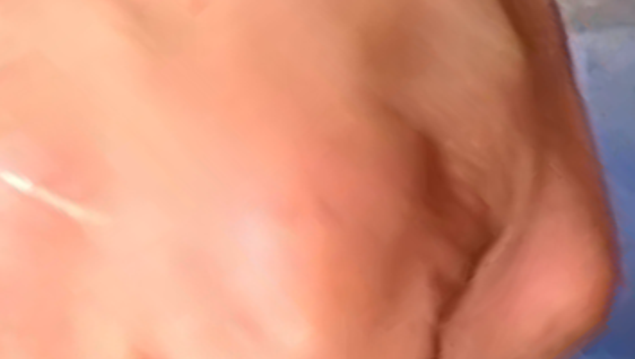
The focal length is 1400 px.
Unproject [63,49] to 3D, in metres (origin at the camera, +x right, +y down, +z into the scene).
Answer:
(-0.027, -0.014, 0.147)

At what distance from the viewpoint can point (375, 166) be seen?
5.12 inches

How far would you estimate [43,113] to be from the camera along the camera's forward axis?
0.454 feet

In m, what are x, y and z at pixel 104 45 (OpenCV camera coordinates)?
(-0.022, -0.014, 0.145)

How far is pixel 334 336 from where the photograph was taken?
0.13 metres

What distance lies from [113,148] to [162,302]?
0.052ft

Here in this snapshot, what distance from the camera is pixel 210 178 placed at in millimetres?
131

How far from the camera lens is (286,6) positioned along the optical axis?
14.4 cm

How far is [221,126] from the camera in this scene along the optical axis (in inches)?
5.30

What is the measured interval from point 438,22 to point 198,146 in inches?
1.19

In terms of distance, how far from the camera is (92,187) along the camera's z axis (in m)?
0.13

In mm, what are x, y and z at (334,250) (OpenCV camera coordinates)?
(1, 6, 126)

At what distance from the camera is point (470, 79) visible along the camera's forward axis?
145 mm

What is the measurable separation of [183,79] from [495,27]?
35mm

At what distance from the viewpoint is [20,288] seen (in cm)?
13.7

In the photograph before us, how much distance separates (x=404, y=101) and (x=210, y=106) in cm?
1.9
